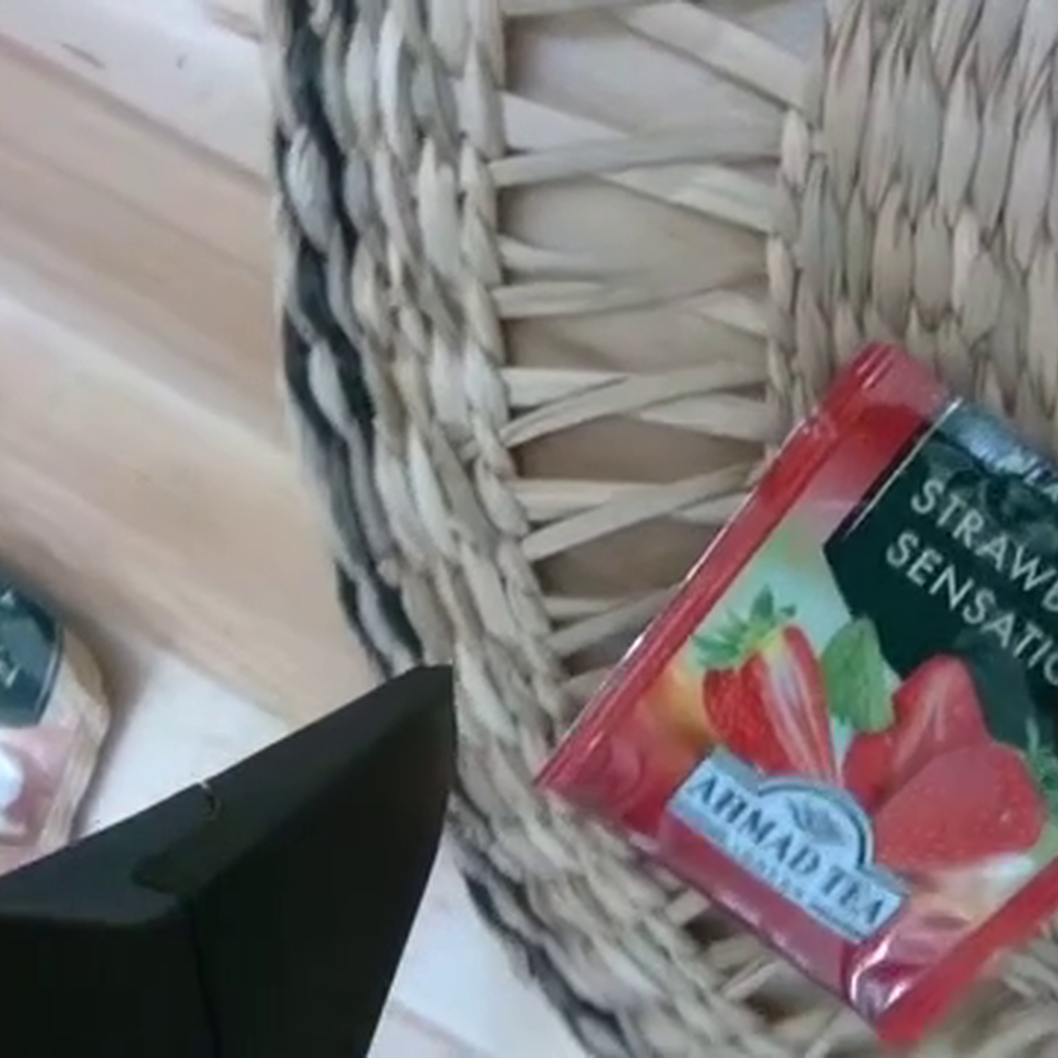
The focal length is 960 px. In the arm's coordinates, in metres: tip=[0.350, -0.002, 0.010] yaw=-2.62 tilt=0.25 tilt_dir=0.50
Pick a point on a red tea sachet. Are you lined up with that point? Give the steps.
Red tea sachet: pixel (936, 683)
Where the gripper would land: (761, 696)
Offset right in the picture ≈ 0.019 m
Offset up in the picture ≈ 0.003 m
Picture right, in the arm's axes = (cos(yaw), sin(yaw)) = (cos(-2.62), sin(-2.62)) = (-0.867, -0.498)
Picture up, in the arm's axes = (-sin(yaw), cos(yaw)) = (0.498, -0.867)
Move = offset right · picture right + offset up · picture up = 0.019 · (-0.867, -0.498) + 0.003 · (0.498, -0.867) = (-0.015, -0.012) m
Goal = tip + move = (0.350, -0.002) + (-0.015, -0.012) = (0.335, -0.014) m
Length of the move = √((-0.015)² + (-0.012)²) = 0.019 m
Lined up (within 0.02 m)? 0.019 < 0.02, so yes
